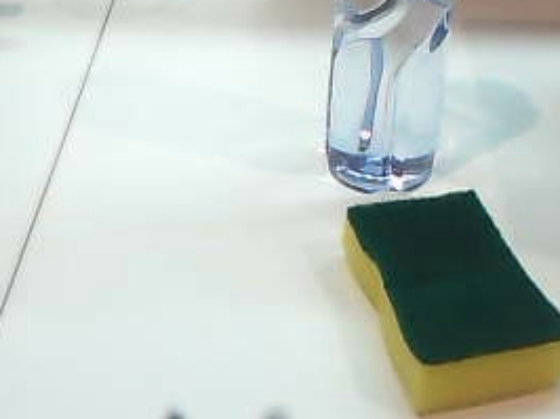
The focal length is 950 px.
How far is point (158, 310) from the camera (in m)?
0.445
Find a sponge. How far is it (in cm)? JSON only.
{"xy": [472, 331], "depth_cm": 40.2}
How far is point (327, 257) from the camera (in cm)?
48.0
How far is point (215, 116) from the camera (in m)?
0.587
